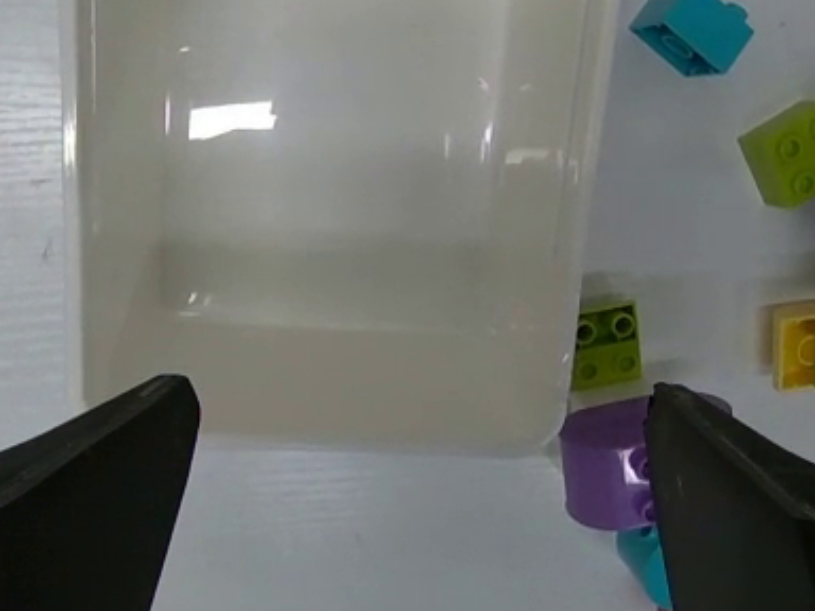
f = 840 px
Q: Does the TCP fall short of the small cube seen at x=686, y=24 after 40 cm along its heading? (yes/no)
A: no
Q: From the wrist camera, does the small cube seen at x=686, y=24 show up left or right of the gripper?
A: Relative to the gripper, the small cube seen at x=686, y=24 is on the right.
